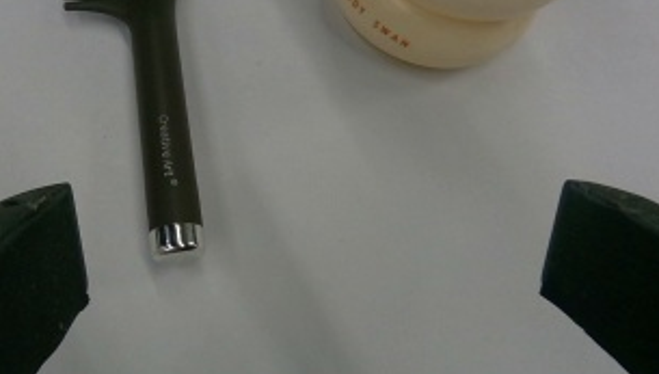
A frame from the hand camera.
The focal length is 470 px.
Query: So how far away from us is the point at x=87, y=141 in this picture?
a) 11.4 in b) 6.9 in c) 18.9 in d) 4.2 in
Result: b
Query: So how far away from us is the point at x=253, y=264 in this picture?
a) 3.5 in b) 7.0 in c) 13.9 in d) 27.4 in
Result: b
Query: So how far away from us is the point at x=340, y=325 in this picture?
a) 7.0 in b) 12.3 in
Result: a
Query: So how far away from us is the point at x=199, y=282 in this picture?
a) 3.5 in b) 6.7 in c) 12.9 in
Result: b
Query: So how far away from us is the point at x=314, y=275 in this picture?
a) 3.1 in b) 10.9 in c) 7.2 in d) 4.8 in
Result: c
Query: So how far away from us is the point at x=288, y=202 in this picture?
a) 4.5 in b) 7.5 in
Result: b
